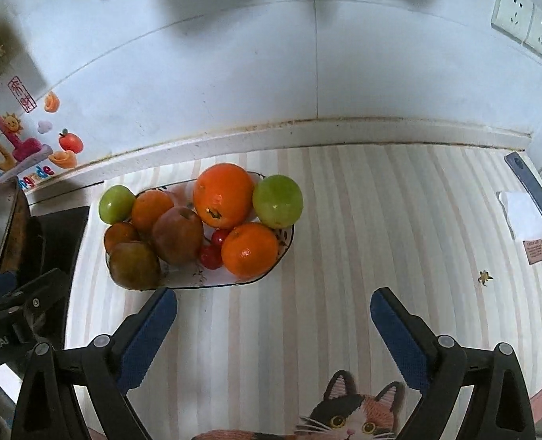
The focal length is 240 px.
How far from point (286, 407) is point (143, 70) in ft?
1.481

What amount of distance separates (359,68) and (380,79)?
0.037 m

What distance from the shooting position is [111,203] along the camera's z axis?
0.291m

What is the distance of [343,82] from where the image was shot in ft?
0.952

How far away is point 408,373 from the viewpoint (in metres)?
0.069

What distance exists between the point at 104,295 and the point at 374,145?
0.497 metres

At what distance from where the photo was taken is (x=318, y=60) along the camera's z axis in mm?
261

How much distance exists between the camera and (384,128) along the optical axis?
0.348 meters

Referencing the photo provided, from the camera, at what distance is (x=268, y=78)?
0.942ft

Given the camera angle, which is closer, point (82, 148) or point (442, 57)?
point (442, 57)

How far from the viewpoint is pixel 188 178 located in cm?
38.4

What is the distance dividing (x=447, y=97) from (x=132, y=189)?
1.867 feet

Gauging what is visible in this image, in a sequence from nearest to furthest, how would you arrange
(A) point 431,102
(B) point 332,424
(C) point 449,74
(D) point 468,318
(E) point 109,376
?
(E) point 109,376 < (B) point 332,424 < (D) point 468,318 < (C) point 449,74 < (A) point 431,102

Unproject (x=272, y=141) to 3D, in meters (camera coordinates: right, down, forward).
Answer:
(0.002, -0.124, 0.376)

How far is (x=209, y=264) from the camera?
0.286m

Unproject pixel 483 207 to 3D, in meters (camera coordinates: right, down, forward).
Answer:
(0.347, -0.021, 0.289)

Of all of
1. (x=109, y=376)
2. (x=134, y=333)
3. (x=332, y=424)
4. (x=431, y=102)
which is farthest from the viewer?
(x=431, y=102)

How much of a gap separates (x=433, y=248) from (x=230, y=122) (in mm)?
346

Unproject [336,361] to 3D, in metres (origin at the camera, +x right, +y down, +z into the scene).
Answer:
(0.072, 0.157, 0.233)

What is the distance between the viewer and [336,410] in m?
0.203

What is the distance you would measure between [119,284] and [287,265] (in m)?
0.208

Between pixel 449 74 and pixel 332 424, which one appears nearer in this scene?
pixel 332 424

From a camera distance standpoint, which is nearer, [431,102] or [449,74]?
[449,74]
